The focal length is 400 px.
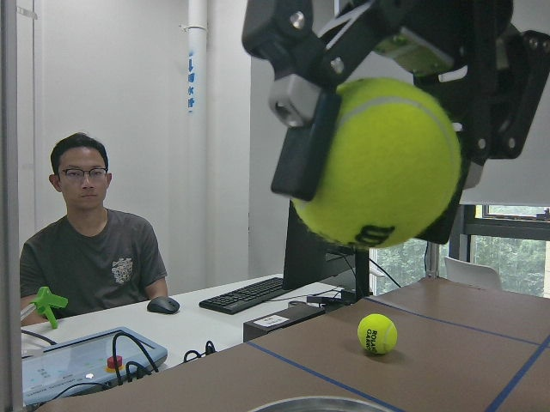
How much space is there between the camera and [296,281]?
1042 millimetres

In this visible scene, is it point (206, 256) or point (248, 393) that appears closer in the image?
point (248, 393)

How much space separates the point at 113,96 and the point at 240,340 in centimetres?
183.9

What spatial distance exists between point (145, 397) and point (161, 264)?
3.385 ft

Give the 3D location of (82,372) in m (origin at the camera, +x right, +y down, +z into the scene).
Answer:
(-0.375, 0.321, 0.776)

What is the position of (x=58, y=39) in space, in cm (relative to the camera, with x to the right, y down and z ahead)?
(-114.8, -89.3, 211.0)

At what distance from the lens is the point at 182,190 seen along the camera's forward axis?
2558 millimetres

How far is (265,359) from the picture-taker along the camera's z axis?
2.222 ft

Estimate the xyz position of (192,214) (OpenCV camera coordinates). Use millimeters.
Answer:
(-521, 41, 2502)

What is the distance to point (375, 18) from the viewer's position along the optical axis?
0.16 m

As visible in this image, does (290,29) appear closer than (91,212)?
Yes

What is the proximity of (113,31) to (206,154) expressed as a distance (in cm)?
87.6

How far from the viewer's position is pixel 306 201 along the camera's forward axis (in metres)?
0.17

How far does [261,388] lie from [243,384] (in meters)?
0.03

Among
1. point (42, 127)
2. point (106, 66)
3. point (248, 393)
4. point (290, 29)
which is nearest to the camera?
point (290, 29)

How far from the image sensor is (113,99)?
231.6cm

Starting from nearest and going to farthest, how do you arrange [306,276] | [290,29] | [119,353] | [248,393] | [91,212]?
[290,29]
[248,393]
[119,353]
[306,276]
[91,212]

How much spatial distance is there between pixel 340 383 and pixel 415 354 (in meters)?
0.18

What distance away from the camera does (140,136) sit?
7.991ft

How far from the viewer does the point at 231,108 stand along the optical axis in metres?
2.41

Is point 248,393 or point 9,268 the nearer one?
point 9,268

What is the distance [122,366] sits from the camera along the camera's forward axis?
31.31 inches

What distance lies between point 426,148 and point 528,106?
2.96 inches
